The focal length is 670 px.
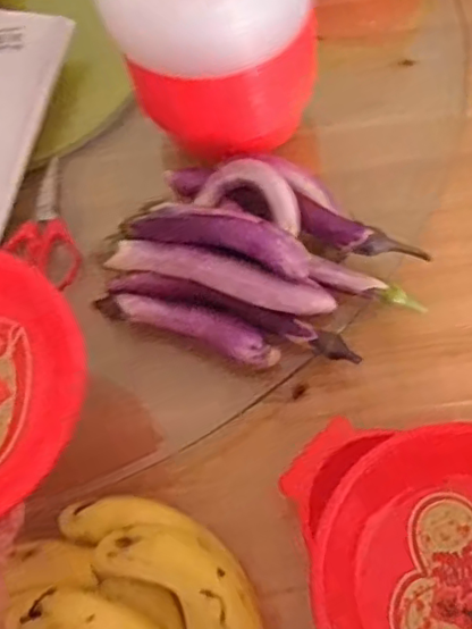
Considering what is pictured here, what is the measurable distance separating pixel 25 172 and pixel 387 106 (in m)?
0.379

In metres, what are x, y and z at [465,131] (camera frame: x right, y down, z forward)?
(0.235, -0.187, 0.659)

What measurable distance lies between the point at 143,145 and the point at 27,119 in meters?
0.117

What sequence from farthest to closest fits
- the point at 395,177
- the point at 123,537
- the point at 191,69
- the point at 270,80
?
the point at 395,177
the point at 270,80
the point at 191,69
the point at 123,537

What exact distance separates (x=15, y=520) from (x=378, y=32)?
24.65 inches

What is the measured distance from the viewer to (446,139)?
26.09 inches

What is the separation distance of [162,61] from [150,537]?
349 millimetres

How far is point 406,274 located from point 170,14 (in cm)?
30.0

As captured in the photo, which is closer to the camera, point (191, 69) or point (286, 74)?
point (191, 69)

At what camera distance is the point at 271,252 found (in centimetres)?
50.5

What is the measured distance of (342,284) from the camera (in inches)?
21.93

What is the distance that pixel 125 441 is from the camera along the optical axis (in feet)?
2.185

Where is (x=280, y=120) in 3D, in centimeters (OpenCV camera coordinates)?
(4.4, -18.5, 63.4)

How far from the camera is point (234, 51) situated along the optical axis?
0.530 meters

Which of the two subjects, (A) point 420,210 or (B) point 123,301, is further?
(A) point 420,210

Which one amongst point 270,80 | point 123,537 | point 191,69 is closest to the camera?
point 123,537

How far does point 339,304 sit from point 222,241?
0.121m

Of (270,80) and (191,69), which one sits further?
(270,80)

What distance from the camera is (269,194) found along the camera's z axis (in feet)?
1.834

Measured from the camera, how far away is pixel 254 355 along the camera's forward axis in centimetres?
54.1

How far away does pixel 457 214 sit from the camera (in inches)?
24.83

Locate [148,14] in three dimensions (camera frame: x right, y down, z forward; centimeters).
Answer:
(-6.5, -22.7, 51.1)

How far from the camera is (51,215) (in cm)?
65.7
